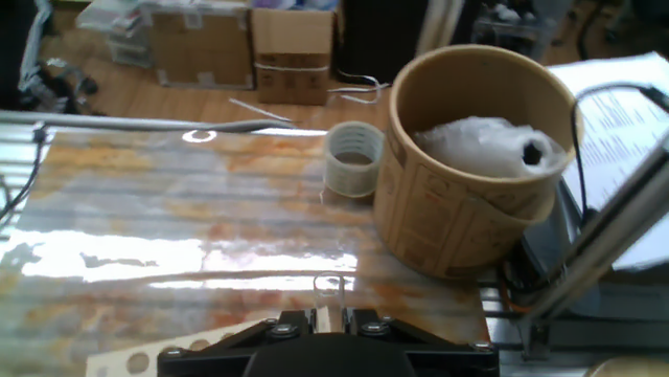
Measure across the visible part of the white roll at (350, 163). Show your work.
Physical span ≈ 10.9 cm
Edge pixels: (345, 195), (357, 122)
Span in pixels = √((357 - 345)² + (195 - 122)²) = 74 px
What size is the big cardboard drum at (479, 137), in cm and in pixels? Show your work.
Physical span ≈ 28.1 cm
Edge pixels: (458, 276), (494, 47)
Span in pixels = √((494 - 458)² + (276 - 47)²) = 232 px
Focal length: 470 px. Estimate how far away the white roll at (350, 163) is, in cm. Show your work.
Depth = focal length × physical span / span in pixels = 470 × 10.9 / 74 = 69.2 cm
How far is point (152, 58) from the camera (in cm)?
200.4
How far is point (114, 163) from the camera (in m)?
0.696
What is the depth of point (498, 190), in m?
0.450
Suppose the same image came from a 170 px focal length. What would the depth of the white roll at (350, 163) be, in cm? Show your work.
Depth = focal length × physical span / span in pixels = 170 × 10.9 / 74 = 25.0 cm
